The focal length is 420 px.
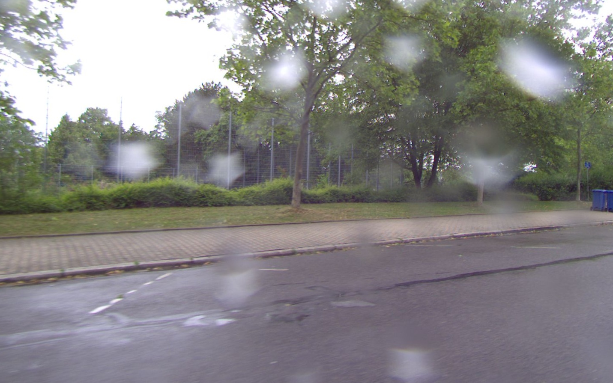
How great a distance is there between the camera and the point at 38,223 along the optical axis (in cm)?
985

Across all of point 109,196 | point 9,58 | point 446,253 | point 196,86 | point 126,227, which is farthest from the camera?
point 196,86

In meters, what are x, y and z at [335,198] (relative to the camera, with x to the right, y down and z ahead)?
(1.31, 0.31, 19.30)

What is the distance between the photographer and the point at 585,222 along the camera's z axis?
15.9 meters

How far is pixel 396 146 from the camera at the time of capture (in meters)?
21.3

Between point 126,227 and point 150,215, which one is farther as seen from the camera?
point 150,215

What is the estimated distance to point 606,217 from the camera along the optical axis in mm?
17128

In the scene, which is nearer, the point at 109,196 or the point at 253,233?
the point at 253,233

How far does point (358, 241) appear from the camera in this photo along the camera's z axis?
33.0 feet

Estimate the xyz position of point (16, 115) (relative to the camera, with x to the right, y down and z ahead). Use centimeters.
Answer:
(-882, -222, 1275)

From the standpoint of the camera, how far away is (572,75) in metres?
16.0

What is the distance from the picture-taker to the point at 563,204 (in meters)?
21.7

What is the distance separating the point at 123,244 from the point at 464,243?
298 inches

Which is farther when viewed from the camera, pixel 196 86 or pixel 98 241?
pixel 196 86

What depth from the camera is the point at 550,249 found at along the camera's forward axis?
358 inches

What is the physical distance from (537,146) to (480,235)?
54.0 feet

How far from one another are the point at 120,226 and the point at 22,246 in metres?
2.51

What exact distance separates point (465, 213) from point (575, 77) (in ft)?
26.0

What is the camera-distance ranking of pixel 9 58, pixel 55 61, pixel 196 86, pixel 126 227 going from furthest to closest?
pixel 196 86 → pixel 55 61 → pixel 9 58 → pixel 126 227

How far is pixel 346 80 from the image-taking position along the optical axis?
18.4m

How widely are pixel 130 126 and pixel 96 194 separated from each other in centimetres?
3269

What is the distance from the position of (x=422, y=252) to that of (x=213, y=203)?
873 centimetres

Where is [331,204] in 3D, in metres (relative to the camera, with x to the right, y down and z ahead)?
(0.99, 0.49, 16.72)
